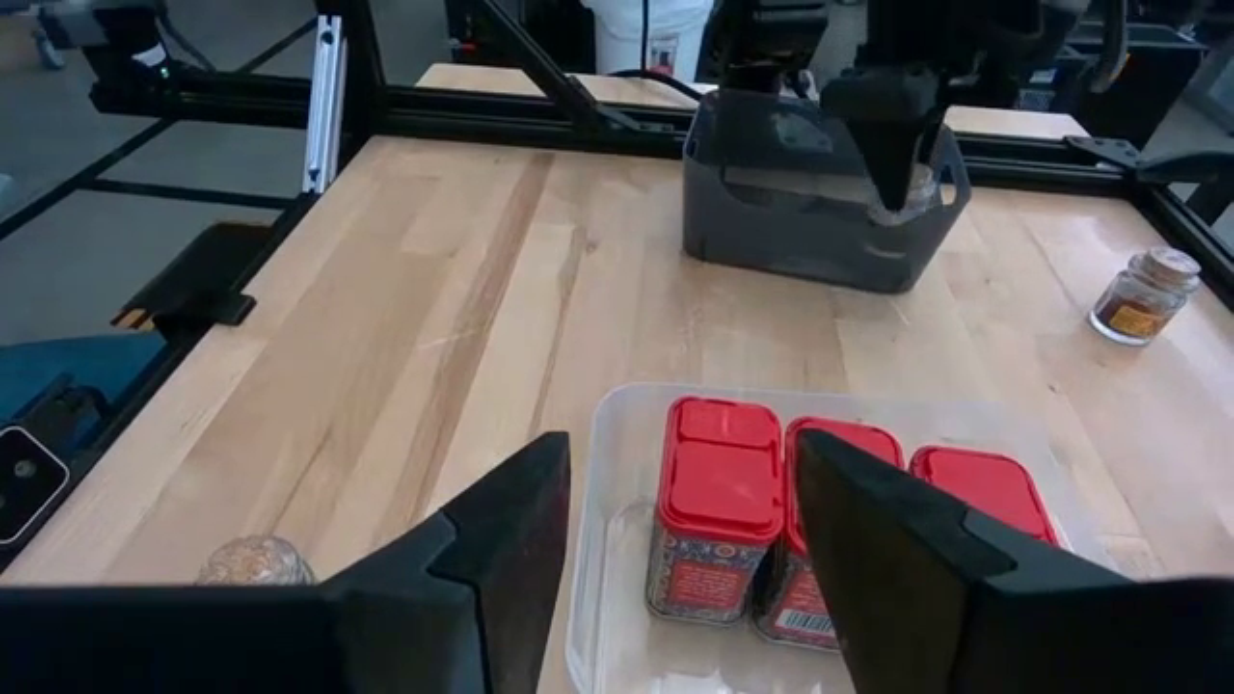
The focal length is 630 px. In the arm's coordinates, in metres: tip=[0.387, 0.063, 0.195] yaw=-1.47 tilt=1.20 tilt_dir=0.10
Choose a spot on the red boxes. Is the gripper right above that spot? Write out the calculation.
Red boxes: at (718, 490)
Going straight down, the gripper lands: below the picture
Offset right in the picture ≈ 0.027 m
Offset up in the picture ≈ 0.072 m
Picture right, in the arm's axes = (cos(yaw), sin(yaw)) = (cos(-1.47), sin(-1.47)) = (0.101, -0.995)
Picture up, in the arm's axes = (-sin(yaw), cos(yaw)) = (0.995, 0.101)
Move = offset right × picture right + offset up × picture up = 0.027 × (0.101, -0.995) + 0.072 × (0.995, 0.101) = (0.074, -0.020) m
Goal = tip + move = (0.387, 0.063) + (0.074, -0.020) = (0.461, 0.043) m
Length of the move = √(0.074² + (-0.020)²) = 0.077 m
Lined up (within 0.02 m)? 0.077 ≥ 0.02, so no
